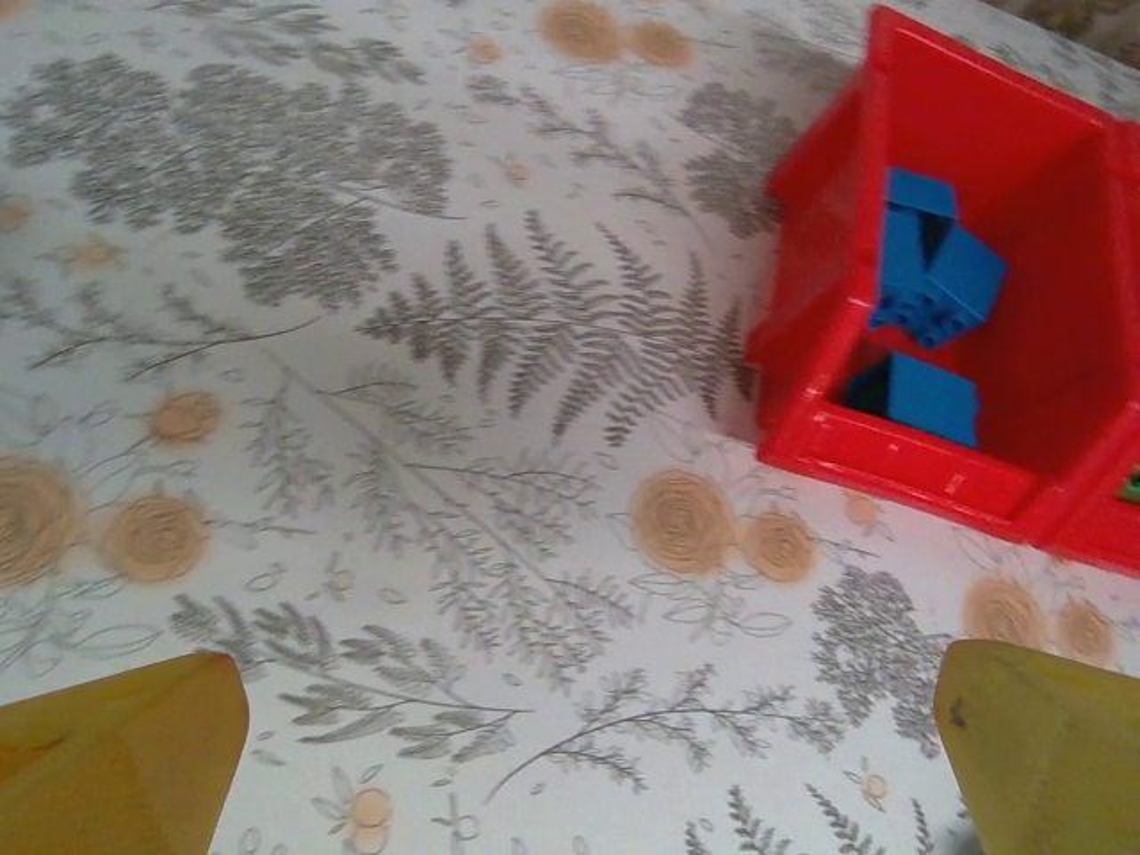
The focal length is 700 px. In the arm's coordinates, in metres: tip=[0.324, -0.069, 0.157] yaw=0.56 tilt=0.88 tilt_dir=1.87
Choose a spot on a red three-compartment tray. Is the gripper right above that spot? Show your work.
Red three-compartment tray: pixel (1042, 168)
Spot straight below the gripper: (456, 701)
Offset right in the image ≈ 0.240 m
Offset up in the image ≈ 0.218 m
Image right, in the arm's axes = (cos(yaw), sin(yaw)) = (cos(0.56), sin(0.56)) = (0.847, 0.531)
Image up, in the arm's axes = (-sin(yaw), cos(yaw)) = (-0.531, 0.847)
Move = offset right × image right + offset up × image up = 0.240 × (0.847, 0.531) + 0.218 × (-0.531, 0.847) = (0.088, 0.312) m
Target = tip + move = (0.324, -0.069) + (0.088, 0.312) = (0.412, 0.243) m
Length of the move = √(0.088² + 0.312²) = 0.324 m
Lined up (within 0.02 m)? 0.324 ≥ 0.02, so no
